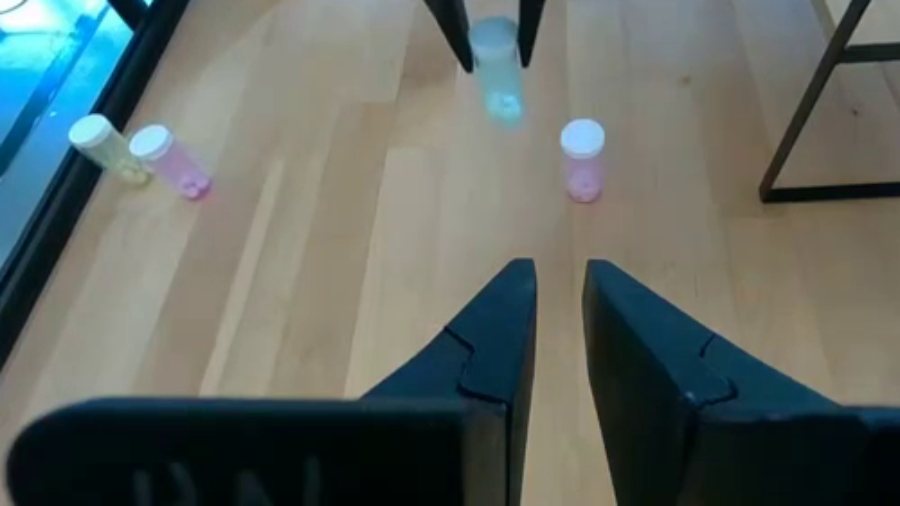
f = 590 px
Is the bottle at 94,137 situated farther than 32 cm from the tips of the gripper's fingers, straight-line? Format: JSON
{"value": true}
Hey, if someone wanted to slide the white ribbed cap at 150,144 so it lines up with the gripper, would they push it right or left in the photo? Format: JSON
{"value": "right"}
Hey, if I nudge the gripper 70 cm forward, are the fingertips going to end up past the white ribbed cap at 150,144? Format: JSON
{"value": true}
